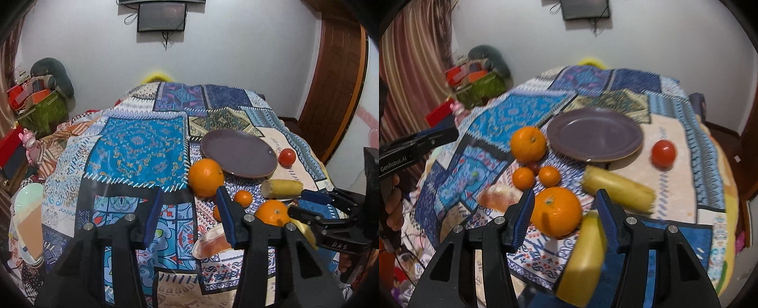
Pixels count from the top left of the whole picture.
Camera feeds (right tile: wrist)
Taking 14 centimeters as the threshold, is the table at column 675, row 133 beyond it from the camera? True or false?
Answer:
true
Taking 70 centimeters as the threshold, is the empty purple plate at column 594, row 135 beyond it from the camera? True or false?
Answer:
false
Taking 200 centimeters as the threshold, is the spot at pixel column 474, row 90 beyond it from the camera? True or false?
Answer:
false
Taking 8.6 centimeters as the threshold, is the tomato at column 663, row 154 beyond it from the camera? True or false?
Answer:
true
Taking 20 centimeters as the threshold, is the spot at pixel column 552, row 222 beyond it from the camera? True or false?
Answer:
false
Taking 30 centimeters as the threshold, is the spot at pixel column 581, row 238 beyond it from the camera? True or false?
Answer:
false
